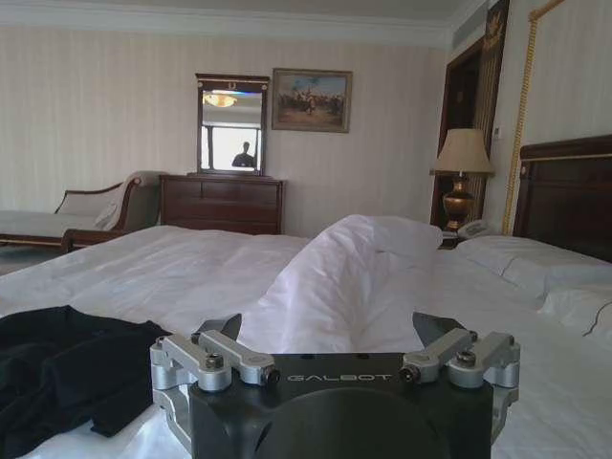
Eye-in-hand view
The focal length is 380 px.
Prompt: What's the 3D distance pixel <29, 397> to pixel <131, 305>?
Response: about 0.43 metres

Prompt: At what distance from the camera does pixel <229, 56> appear?
Response: about 3.75 metres

Prompt: What's the depth of pixel <467, 156> in this frame?
Response: about 2.50 metres

Prompt: Between pixel <29, 397> and pixel <131, 305>, what's closest to the camera?
Response: pixel <29, 397>

Prompt: How far is pixel <135, 100> from me, looking through this camera?
Response: about 3.83 metres

Prompt: Does the camera see pixel <134, 385> at a greater distance than pixel <500, 16>? Answer yes or no.
Response: no

